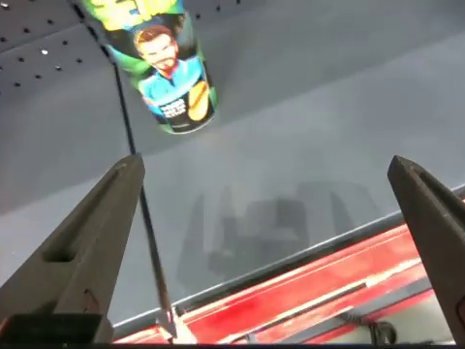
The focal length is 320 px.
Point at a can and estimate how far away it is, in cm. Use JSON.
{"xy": [153, 45], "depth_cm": 21.3}
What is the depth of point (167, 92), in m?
0.247
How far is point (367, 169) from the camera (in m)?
0.243
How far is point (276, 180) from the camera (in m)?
0.252
